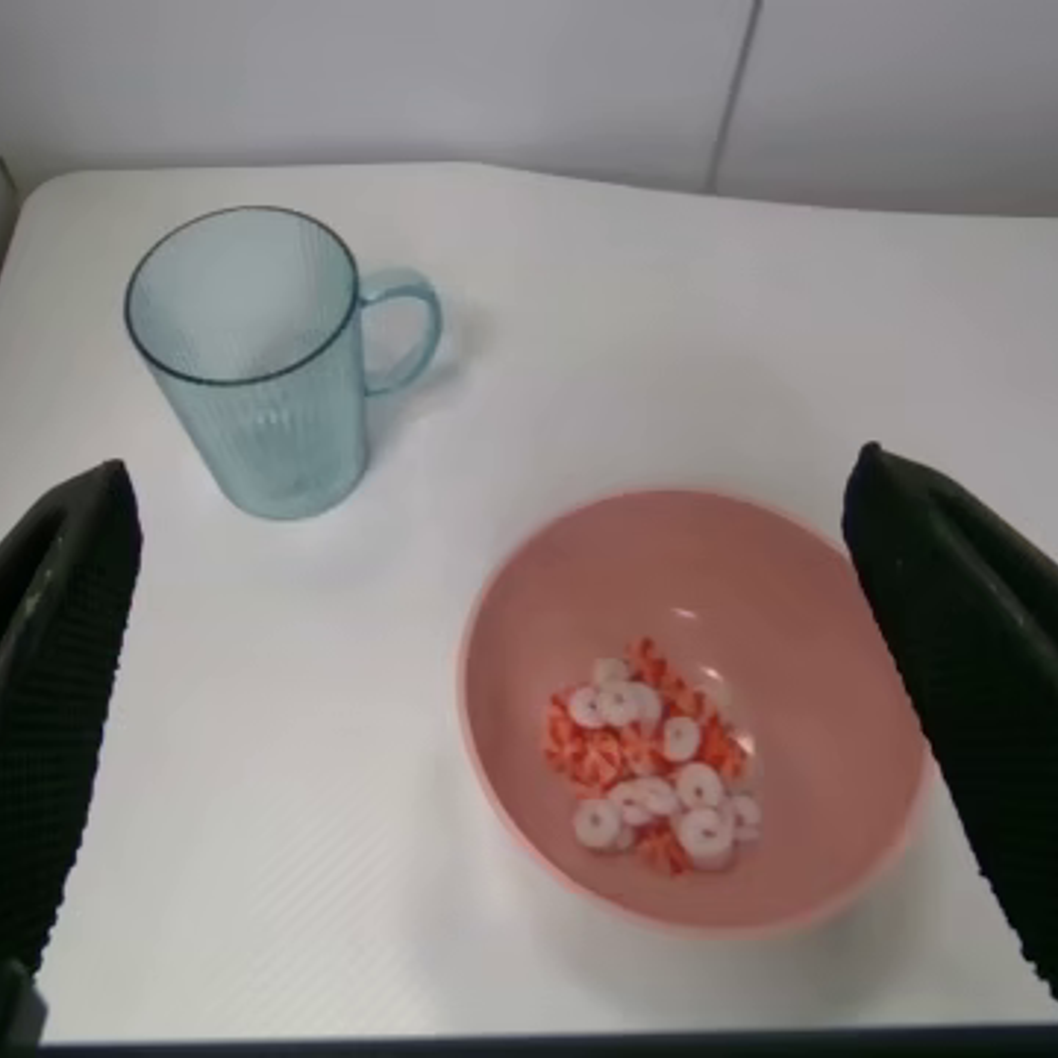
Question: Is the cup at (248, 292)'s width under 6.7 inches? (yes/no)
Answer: Yes.

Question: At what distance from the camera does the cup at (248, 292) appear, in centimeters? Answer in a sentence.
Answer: The distance from the camera to the cup at (248, 292) is 38.7 centimeters.

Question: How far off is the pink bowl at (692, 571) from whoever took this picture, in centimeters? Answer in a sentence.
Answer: The range from the camera to the pink bowl at (692, 571) is 35.7 centimeters.

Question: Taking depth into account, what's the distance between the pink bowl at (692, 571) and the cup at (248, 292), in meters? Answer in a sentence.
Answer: The distance separating the pink bowl at (692, 571) and the cup at (248, 292) is roughly 0.208 meters.

